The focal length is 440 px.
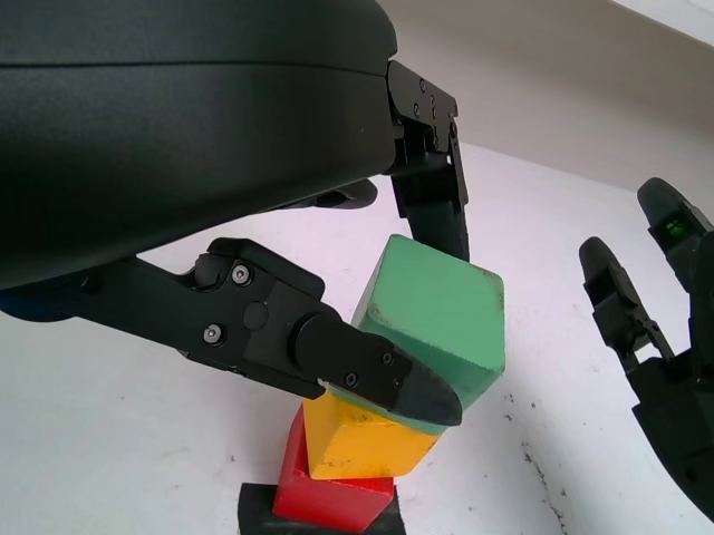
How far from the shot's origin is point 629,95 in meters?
0.59

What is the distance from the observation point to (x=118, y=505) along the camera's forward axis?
0.19 metres

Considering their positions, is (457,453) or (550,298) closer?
(457,453)

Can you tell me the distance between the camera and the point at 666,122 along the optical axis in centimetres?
62.0

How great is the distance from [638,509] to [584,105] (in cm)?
50.2

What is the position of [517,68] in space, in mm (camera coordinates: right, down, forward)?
(204, -248, 551)

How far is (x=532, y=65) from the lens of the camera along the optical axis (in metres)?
0.55

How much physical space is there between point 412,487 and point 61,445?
0.575ft

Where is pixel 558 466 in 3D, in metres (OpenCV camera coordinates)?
(0.133, 0.134, 0.285)

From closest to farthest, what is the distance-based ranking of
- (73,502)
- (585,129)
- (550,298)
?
(73,502), (550,298), (585,129)

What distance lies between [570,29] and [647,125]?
20.5 cm

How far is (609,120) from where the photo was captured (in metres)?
0.61

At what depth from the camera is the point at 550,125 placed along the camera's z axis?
60.7cm

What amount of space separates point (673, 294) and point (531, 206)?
0.622 ft

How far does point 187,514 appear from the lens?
0.630 feet

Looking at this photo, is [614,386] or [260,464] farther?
[614,386]

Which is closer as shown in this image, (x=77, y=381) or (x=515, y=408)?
(x=77, y=381)

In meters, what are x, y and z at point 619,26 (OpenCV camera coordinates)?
(0.319, -0.288, 0.525)

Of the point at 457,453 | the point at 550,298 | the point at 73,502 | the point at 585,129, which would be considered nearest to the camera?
the point at 73,502

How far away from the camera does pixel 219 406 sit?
233mm

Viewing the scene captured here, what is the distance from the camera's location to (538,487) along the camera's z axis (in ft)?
0.88

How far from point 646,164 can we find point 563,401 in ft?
1.69

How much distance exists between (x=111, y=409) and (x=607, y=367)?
374mm
